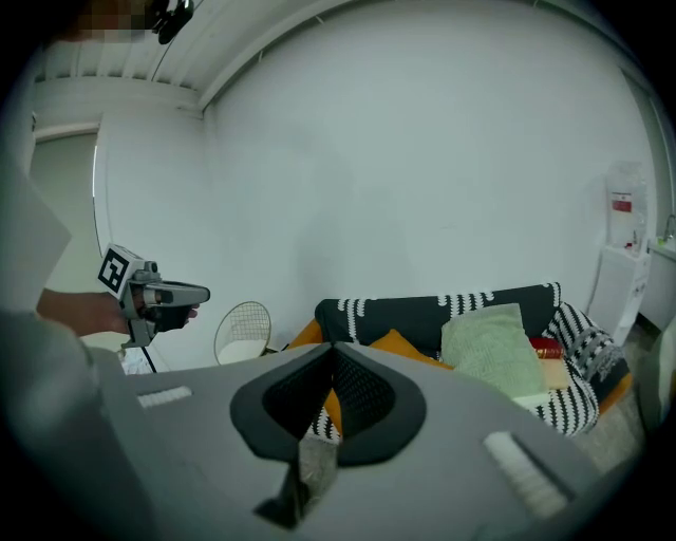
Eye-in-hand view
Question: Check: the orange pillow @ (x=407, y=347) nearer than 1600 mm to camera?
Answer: yes

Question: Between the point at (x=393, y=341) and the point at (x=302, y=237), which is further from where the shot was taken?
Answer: the point at (x=302, y=237)

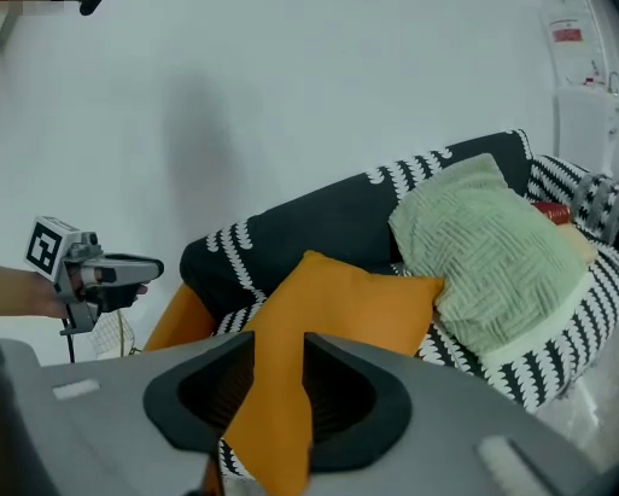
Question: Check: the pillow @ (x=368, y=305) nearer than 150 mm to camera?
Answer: no

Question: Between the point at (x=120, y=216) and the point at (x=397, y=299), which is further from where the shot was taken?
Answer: the point at (x=120, y=216)

